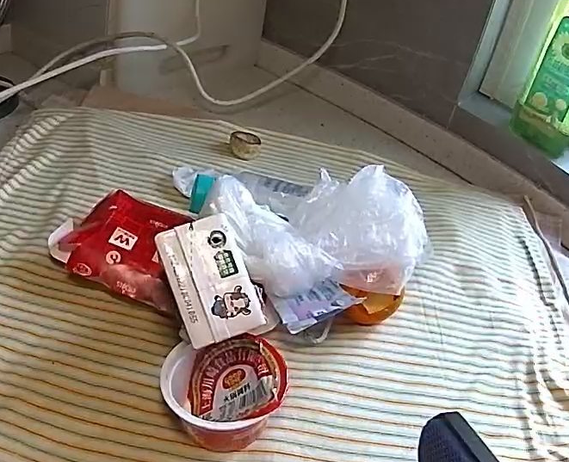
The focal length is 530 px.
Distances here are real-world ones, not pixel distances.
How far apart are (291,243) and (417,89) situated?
431 mm

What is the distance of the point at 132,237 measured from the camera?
0.381 metres

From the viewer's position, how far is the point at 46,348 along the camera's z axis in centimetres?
32.9

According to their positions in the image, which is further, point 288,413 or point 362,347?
point 362,347

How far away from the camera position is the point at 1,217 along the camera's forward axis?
1.353 feet

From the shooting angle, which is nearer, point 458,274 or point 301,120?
point 458,274

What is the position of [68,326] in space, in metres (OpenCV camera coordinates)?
(-0.151, 0.067, 0.348)

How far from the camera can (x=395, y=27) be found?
67.9 centimetres

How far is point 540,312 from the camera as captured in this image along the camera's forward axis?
18.82 inches

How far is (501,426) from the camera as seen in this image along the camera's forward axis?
1.173 feet

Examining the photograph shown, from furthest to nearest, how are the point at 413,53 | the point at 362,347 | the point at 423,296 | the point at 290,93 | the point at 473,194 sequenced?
the point at 290,93, the point at 413,53, the point at 473,194, the point at 423,296, the point at 362,347

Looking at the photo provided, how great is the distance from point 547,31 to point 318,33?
330mm

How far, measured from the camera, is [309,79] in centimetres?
78.0

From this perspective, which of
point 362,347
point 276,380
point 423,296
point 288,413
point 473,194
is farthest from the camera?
point 473,194

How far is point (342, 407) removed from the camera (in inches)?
13.47

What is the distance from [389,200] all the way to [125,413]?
0.239 metres

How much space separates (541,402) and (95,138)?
0.489 metres

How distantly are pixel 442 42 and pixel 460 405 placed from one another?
47.7 centimetres

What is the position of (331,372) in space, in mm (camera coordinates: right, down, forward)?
(35, 99, 368)

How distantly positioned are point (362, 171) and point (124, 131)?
277 mm

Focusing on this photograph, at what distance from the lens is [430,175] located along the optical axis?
683 mm

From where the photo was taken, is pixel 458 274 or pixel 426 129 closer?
pixel 458 274

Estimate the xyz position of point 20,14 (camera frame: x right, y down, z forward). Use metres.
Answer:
(-0.373, -0.328, 0.665)
